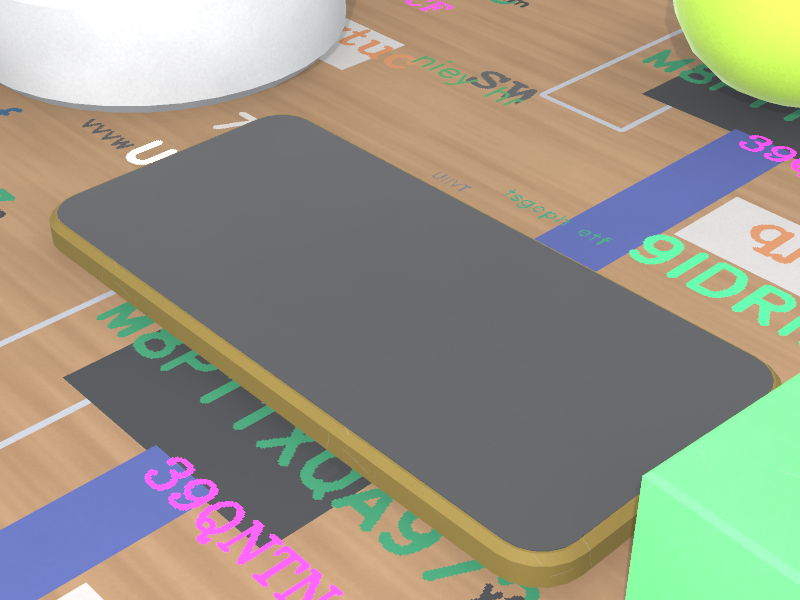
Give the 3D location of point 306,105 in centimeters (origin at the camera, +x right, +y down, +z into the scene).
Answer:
(-2.6, -5.3, 36.9)

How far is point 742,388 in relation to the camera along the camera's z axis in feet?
0.84

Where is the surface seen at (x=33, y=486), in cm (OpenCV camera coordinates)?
(-6.7, 3.4, 24.7)

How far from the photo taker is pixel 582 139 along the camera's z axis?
0.35 metres

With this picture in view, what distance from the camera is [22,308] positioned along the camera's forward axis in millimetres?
292

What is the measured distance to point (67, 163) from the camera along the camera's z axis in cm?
34.3

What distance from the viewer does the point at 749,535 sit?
178 millimetres

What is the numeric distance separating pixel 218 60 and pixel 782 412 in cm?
20.7

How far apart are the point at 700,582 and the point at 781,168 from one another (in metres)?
0.18

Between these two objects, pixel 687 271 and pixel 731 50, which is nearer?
pixel 687 271

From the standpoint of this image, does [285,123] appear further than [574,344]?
Yes

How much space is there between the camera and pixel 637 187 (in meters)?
0.33

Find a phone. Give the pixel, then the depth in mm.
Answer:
(415,337), 270 mm

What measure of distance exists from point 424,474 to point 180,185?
114 mm

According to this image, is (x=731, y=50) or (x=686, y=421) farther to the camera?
(x=731, y=50)

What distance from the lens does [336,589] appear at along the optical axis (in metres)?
0.23

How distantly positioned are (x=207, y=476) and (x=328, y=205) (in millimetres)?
85

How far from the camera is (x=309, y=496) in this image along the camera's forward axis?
24.4 cm
